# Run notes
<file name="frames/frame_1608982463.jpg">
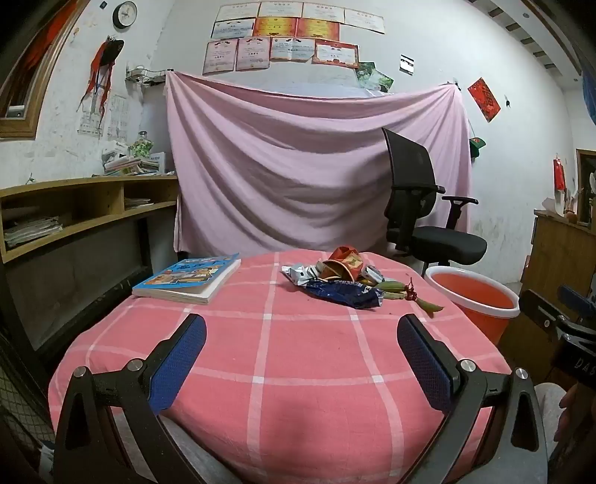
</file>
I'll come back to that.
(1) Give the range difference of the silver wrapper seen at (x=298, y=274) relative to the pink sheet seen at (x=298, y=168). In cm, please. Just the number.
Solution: -78.0
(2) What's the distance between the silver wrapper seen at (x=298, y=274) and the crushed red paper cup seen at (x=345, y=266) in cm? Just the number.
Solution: 7.2
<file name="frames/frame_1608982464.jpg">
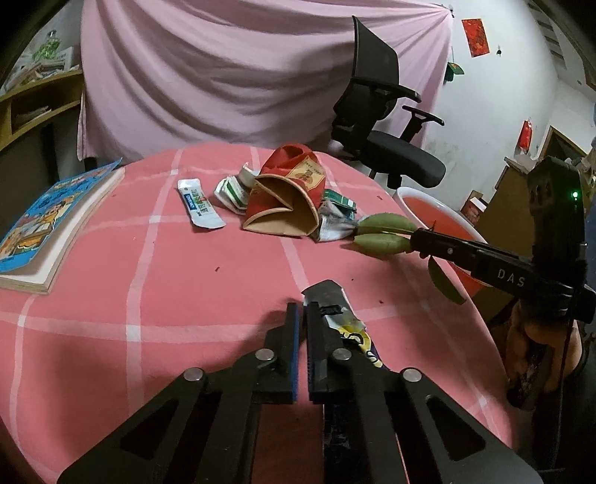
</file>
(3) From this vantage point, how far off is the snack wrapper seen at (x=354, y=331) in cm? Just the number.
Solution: 10.9
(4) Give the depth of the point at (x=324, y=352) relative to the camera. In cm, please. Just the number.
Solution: 8.1
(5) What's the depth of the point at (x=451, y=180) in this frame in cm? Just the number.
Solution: 163.9
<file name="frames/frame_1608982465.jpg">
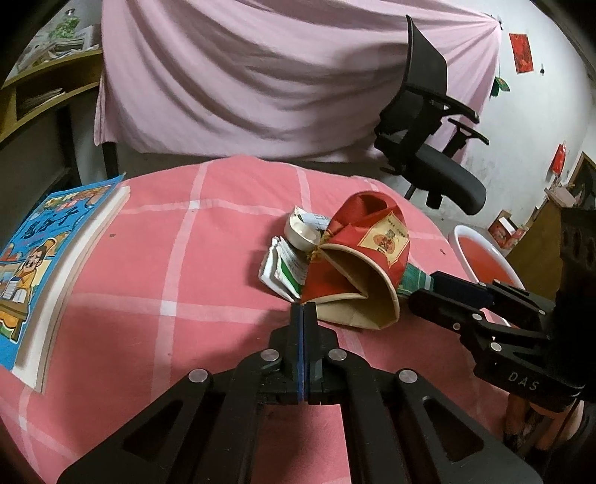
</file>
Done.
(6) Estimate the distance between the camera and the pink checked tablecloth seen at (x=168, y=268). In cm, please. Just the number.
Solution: 12.8
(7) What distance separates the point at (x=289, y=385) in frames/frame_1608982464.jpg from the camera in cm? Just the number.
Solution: 6.6
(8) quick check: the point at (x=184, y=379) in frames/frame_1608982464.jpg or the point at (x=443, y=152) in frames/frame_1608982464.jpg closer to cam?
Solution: point at (x=184, y=379) in frames/frame_1608982464.jpg
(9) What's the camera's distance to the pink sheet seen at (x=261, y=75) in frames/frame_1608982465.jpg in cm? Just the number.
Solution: 63.9
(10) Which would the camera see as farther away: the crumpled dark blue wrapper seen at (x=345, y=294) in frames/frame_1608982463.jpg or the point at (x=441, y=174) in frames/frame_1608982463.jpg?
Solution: point at (x=441, y=174) in frames/frame_1608982463.jpg
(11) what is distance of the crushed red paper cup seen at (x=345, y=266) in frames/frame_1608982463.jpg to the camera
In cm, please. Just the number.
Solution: 34.6
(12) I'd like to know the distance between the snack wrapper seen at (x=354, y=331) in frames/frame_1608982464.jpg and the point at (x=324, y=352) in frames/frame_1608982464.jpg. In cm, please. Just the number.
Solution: 3.3
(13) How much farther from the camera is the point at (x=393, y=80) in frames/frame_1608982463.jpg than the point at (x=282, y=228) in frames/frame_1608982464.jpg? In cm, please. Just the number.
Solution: 87.0
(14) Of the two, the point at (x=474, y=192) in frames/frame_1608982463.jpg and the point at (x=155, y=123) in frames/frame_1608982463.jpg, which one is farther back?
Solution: point at (x=474, y=192) in frames/frame_1608982463.jpg
